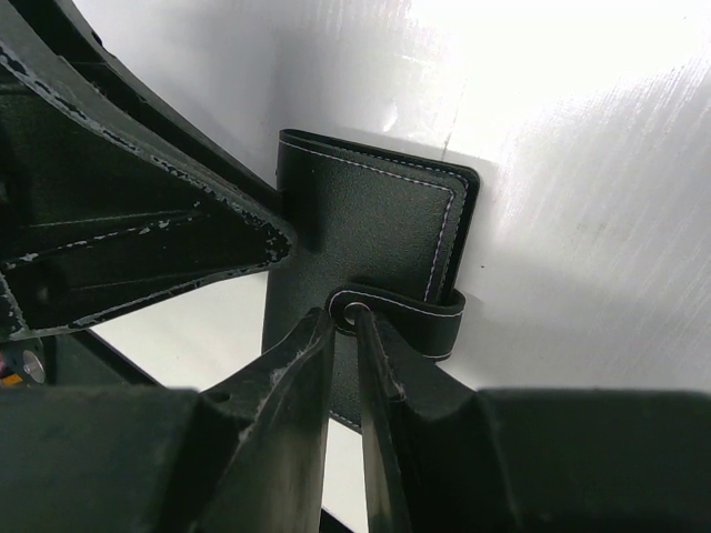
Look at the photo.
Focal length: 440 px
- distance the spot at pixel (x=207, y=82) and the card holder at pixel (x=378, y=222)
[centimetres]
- 10.1 cm
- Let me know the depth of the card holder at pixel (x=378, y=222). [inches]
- 5.8 in
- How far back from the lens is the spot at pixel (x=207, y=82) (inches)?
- 7.2 in
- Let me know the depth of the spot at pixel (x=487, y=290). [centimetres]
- 15.3 cm
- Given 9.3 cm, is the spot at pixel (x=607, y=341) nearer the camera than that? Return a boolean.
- false
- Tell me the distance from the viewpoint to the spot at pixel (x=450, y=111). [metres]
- 0.141 m
